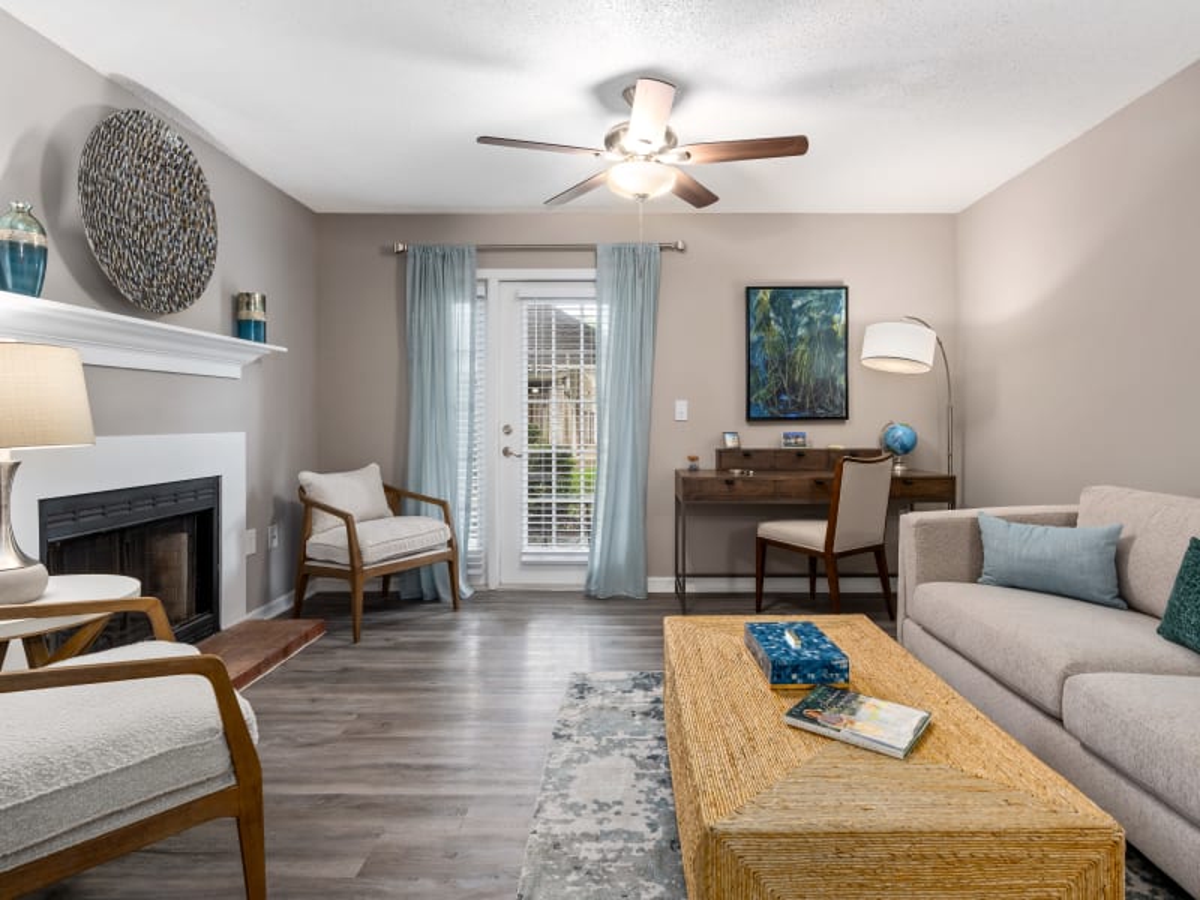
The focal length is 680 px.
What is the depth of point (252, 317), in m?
3.486
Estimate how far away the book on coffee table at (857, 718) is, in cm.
145.8
